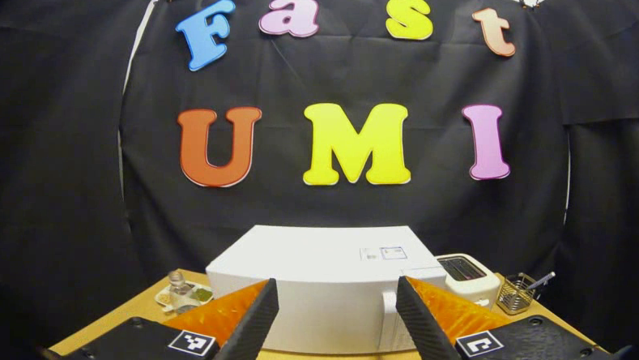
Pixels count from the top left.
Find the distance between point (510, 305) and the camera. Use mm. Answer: 424 millimetres
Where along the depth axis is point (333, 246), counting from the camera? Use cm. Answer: 47.3 centimetres
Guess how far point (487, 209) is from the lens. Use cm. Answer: 73.4 centimetres
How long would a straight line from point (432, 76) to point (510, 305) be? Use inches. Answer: 32.0 inches
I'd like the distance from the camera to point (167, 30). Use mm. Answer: 738 millimetres
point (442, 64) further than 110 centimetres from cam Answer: Nope
